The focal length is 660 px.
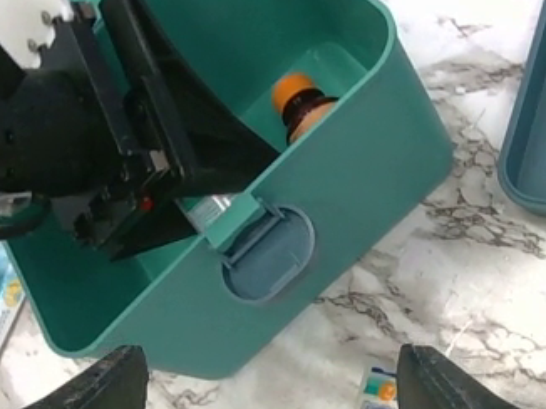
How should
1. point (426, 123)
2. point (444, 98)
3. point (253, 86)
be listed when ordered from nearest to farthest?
point (426, 123) → point (444, 98) → point (253, 86)

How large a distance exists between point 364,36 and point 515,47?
0.096 m

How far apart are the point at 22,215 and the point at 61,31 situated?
0.083m

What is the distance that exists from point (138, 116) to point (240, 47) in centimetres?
15.8

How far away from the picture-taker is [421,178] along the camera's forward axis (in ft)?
1.169

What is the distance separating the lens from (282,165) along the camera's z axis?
0.283 m

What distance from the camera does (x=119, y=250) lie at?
1.100 ft

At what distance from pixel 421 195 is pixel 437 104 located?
62 millimetres

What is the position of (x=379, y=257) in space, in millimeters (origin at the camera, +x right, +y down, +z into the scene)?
(62, 31, 380)

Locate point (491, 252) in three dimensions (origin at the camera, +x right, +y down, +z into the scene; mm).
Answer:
(117, 26, 349)

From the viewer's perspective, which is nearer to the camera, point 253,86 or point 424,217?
point 424,217

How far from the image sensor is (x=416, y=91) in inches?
11.97

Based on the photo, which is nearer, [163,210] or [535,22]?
[163,210]

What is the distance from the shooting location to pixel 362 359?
36.2cm

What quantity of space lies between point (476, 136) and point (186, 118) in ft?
0.555

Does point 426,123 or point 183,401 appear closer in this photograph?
point 426,123

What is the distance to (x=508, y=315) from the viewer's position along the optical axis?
0.332 meters

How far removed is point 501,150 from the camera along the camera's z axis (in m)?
0.337

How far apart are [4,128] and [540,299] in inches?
10.23

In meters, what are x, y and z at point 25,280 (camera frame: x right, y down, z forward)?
(-0.124, 0.039, 0.335)

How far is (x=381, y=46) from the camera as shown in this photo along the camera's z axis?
1.092ft

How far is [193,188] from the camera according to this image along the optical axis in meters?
0.291

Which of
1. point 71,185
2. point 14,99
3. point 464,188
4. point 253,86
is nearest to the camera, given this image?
point 14,99
